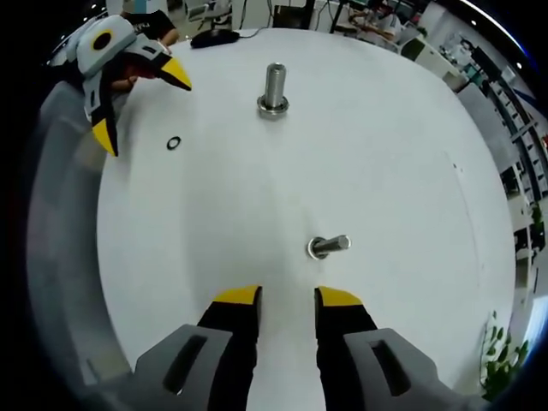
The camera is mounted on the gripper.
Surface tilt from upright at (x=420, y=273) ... 90 deg
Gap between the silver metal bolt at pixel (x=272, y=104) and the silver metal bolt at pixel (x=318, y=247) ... 13 cm
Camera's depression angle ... 72 deg
